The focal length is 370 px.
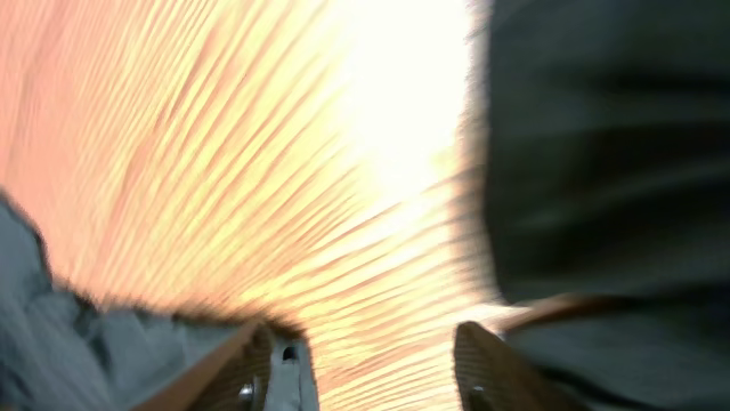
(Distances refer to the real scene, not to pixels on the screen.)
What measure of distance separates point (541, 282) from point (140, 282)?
29.5cm

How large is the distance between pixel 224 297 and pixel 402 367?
0.13m

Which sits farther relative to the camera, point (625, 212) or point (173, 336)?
point (173, 336)

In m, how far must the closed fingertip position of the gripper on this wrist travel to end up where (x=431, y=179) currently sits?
0.09

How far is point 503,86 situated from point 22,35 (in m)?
0.32

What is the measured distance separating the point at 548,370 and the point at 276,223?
0.15 meters

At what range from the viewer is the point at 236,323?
264 mm

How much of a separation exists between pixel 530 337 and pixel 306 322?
131 mm

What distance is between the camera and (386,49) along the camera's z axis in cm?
15.3

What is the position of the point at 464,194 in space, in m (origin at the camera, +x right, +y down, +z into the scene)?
(0.045, -0.004, 0.160)

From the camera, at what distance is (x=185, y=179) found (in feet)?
0.77

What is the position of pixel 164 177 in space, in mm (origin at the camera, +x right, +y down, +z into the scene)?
(-129, -17, 241)

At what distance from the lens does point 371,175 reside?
0.579 ft

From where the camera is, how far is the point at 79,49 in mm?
232

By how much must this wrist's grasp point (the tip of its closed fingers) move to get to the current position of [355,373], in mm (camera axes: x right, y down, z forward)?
(-4, 71, 135)

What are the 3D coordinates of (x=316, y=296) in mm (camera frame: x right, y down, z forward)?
(-27, 55, 221)

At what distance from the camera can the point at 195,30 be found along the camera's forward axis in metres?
0.19

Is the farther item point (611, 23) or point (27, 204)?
point (27, 204)

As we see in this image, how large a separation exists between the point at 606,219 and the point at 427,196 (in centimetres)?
7.0

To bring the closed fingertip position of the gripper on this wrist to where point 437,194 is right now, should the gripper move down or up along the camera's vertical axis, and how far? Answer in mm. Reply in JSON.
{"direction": "up", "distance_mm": 39}

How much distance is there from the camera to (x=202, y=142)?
0.21 metres

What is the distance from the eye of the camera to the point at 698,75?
0.11 metres

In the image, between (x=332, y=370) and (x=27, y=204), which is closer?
(x=332, y=370)

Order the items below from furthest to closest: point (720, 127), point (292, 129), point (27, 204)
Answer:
1. point (27, 204)
2. point (292, 129)
3. point (720, 127)

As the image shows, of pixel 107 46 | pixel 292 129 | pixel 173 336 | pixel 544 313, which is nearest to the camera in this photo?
pixel 544 313

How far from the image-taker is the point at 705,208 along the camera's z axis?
124 millimetres

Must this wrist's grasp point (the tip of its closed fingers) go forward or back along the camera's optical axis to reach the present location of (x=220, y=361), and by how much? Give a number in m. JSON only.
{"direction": "back", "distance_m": 0.026}
